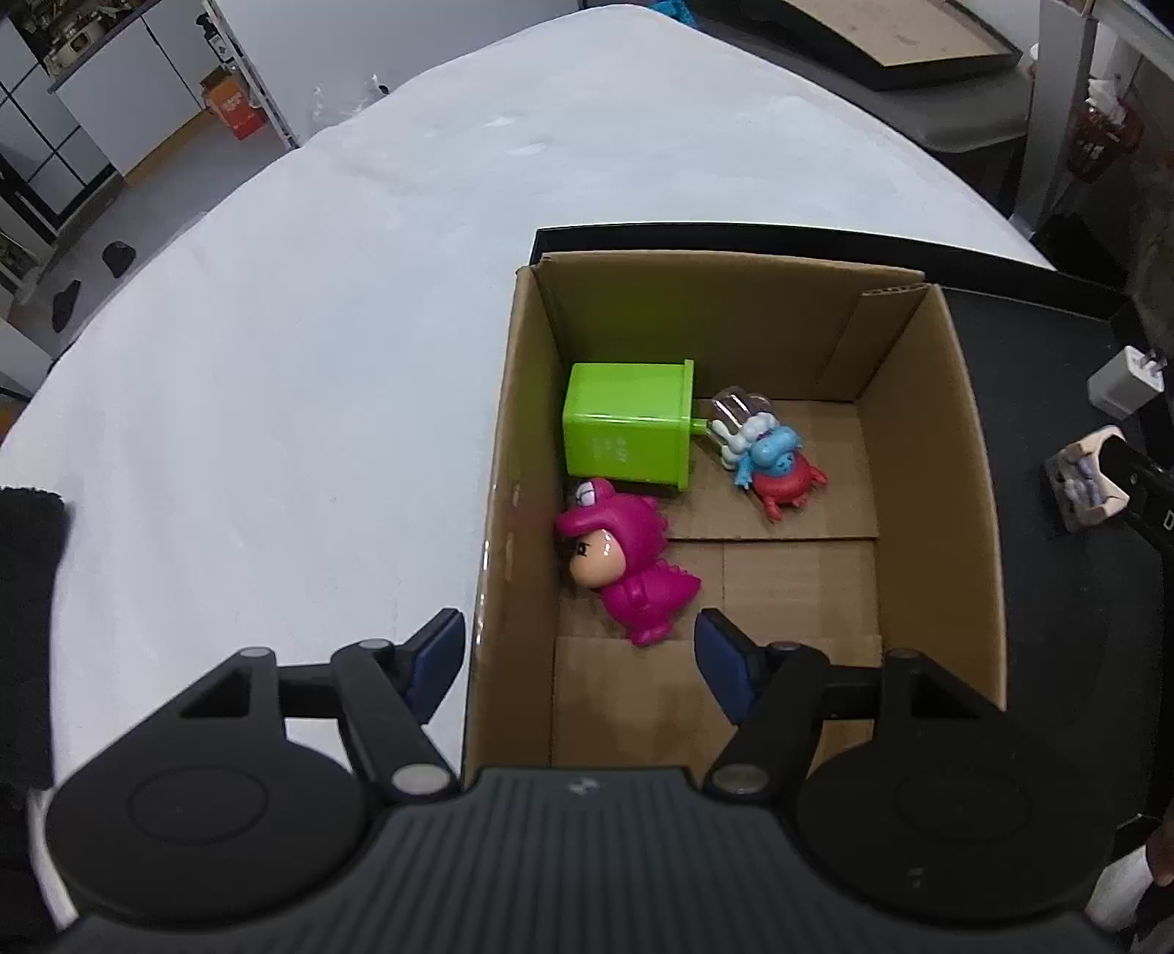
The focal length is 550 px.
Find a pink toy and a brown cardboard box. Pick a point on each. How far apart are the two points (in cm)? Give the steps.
Pink toy: pixel (617, 561), depth ≈ 19.8 cm
Brown cardboard box: pixel (890, 558), depth ≈ 19.9 cm
Difference across the image ≈ 11.5 cm
Depth difference = 19.9 - 19.8 = 0.1 cm
Total distance = √(difference across the image² + depth difference²) = √(11.5² + 0.1²) = 11.5 cm
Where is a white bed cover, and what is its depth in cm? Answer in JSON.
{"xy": [263, 439], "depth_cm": 30.3}
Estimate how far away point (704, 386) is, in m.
0.236
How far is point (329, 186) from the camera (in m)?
0.395
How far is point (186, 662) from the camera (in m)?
0.257
